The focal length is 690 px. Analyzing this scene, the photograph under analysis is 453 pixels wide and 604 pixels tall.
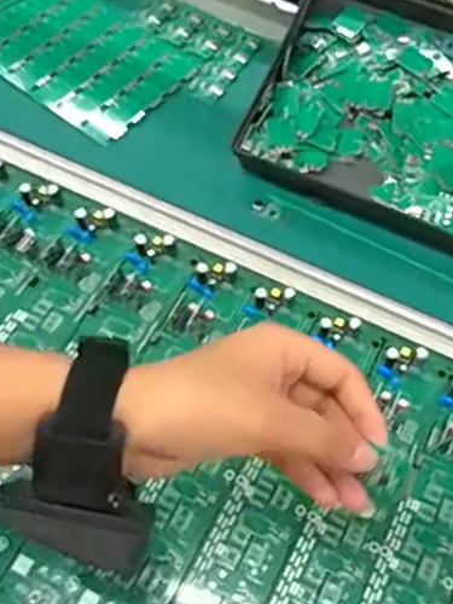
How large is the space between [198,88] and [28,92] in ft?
0.45

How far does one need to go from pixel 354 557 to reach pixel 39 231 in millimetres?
319

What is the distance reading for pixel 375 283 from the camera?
0.50m

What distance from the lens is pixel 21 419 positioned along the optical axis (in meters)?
0.30

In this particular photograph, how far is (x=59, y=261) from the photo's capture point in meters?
0.49

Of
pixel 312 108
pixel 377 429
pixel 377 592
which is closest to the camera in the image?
pixel 377 429

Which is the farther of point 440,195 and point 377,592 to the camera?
point 440,195

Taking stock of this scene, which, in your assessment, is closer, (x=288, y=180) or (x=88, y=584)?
(x=88, y=584)

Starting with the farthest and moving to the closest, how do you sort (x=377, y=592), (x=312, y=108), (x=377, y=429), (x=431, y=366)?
1. (x=312, y=108)
2. (x=431, y=366)
3. (x=377, y=592)
4. (x=377, y=429)

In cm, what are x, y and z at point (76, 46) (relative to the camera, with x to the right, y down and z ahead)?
(-12.5, -21.4, 59.5)

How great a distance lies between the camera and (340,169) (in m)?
0.51

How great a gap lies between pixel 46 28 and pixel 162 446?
1.468ft

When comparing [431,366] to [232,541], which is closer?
[232,541]

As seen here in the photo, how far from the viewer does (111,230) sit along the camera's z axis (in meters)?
0.52

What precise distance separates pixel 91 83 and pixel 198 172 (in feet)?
0.41

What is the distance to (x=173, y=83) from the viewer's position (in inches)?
22.53

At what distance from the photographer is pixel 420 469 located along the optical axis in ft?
1.40

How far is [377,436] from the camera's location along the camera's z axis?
31.6cm

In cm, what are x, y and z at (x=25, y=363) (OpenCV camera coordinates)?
(-8.5, 2.6, 30.3)

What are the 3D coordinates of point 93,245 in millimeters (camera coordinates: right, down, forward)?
(-96, -41, 512)

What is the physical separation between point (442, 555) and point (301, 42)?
379mm

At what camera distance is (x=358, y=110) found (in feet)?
1.69

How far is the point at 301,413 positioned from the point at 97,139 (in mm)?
333
